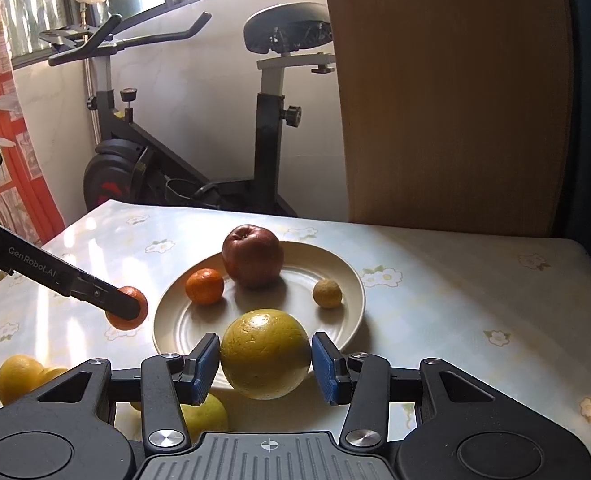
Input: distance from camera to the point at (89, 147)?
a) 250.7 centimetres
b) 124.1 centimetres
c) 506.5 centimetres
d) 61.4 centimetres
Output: b
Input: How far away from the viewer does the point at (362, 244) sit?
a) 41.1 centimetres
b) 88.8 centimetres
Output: a
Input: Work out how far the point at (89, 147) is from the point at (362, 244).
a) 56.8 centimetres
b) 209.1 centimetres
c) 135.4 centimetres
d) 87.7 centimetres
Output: c
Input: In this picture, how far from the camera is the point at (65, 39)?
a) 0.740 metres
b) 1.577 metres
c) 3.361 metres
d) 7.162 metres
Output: a
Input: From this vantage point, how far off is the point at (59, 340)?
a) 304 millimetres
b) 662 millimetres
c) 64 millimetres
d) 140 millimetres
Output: a
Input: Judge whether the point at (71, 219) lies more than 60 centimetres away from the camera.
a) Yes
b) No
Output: a
